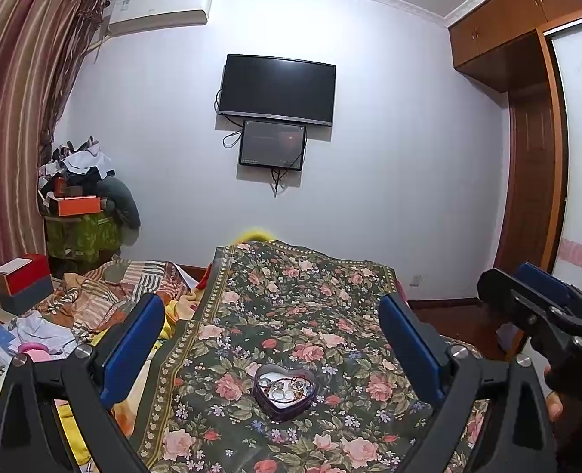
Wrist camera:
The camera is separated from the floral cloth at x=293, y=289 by 87.9 centimeters.
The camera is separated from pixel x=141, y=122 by 150.7 centimeters.
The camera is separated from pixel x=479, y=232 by 188.9 centimeters.
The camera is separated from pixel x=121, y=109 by 146.3 centimeters.
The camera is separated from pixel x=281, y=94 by 149.3 centimeters.
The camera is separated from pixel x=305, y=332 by 54.0 centimeters.
